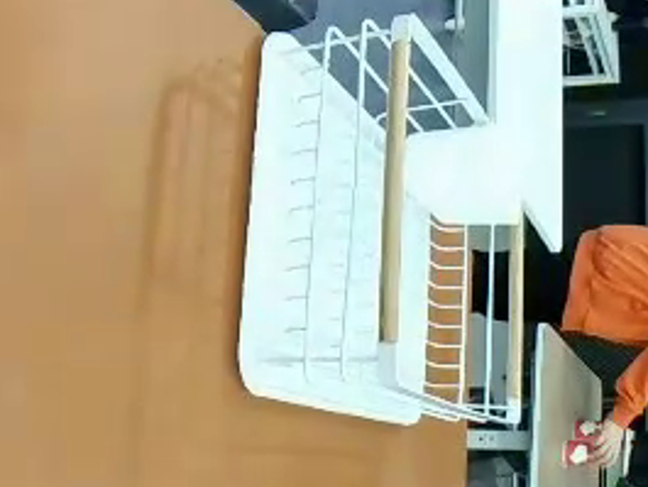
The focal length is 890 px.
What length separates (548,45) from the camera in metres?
1.825

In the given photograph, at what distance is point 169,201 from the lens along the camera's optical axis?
616 millimetres

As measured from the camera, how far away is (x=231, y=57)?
2.303 ft

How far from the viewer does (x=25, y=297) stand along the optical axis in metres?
0.480

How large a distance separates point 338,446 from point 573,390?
1771 mm

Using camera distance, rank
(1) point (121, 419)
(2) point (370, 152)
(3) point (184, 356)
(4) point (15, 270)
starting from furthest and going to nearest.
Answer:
(2) point (370, 152) > (3) point (184, 356) > (1) point (121, 419) > (4) point (15, 270)

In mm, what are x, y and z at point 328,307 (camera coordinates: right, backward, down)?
(4, -840, 60)

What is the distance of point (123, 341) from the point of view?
56.1 centimetres

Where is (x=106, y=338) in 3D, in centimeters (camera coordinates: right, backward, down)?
(-13.7, -54.5, 5.7)

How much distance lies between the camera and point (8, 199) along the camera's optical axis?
0.472 metres

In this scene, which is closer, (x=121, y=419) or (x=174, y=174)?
(x=121, y=419)

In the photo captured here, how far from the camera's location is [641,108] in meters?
5.443

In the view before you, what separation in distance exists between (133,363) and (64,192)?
124mm

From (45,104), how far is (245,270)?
0.251m

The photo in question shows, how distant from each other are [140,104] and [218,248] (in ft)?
0.452

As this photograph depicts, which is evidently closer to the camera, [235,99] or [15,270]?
[15,270]

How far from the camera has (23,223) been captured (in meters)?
0.484

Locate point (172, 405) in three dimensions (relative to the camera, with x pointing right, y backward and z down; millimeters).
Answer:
(-107, -604, 110)

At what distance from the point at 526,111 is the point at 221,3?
102.8 centimetres

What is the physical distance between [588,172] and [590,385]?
120.47 inches

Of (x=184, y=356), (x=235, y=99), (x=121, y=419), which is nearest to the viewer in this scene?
(x=121, y=419)

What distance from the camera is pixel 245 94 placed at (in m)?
0.725

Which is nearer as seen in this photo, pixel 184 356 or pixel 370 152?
pixel 184 356
